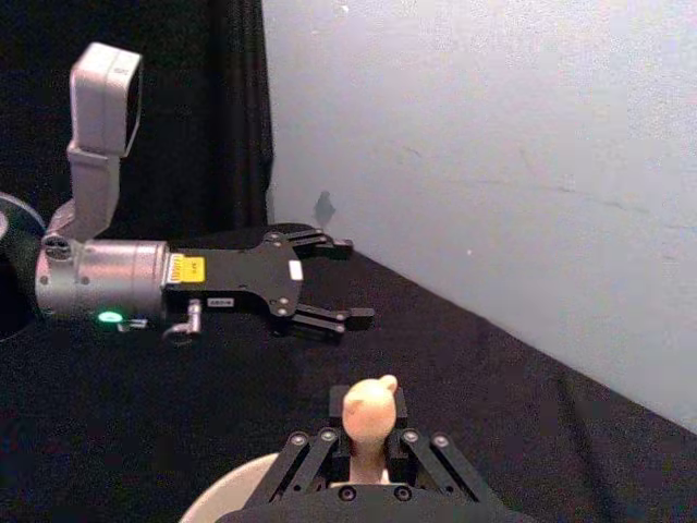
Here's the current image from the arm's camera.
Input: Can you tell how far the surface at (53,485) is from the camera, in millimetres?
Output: about 298mm
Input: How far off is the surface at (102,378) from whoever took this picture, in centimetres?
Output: about 40.5cm
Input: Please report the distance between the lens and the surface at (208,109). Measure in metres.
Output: about 0.871m
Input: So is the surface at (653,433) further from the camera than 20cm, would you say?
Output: yes
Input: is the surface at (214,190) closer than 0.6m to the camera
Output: no
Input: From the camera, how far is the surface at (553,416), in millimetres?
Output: about 383mm
